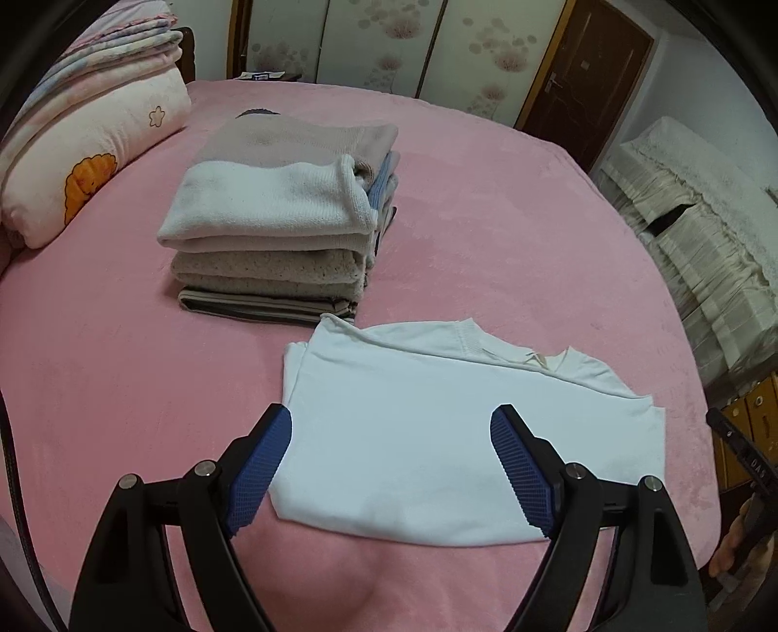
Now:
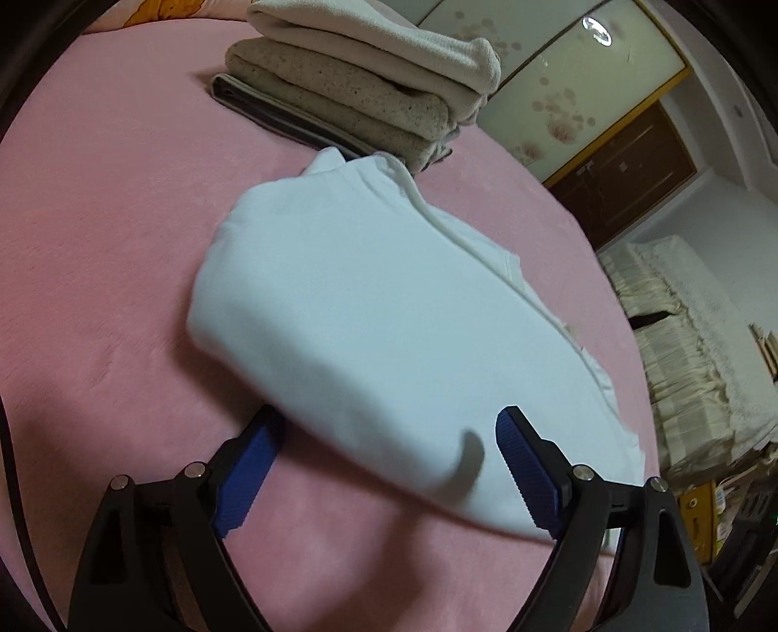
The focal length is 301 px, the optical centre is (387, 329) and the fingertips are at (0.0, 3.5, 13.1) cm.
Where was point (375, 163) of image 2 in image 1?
[325, 328]
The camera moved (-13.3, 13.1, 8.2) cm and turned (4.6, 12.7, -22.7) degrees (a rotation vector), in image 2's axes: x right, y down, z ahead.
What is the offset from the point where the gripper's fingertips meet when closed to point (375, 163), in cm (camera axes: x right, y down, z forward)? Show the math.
Same point in image 1: (325, 328)
Lens distortion: too large to triangulate
Depth ≈ 21.7 cm
Right of the camera ≈ -1.0 cm
Down from the camera ≈ -13.5 cm
From the fingertips = (right, down, depth) - fingertips = (-1.0, -13.5, 21.7) - (0.0, 3.5, 13.1) = (-1.0, -17.0, 8.6) cm
Between the fingers? no
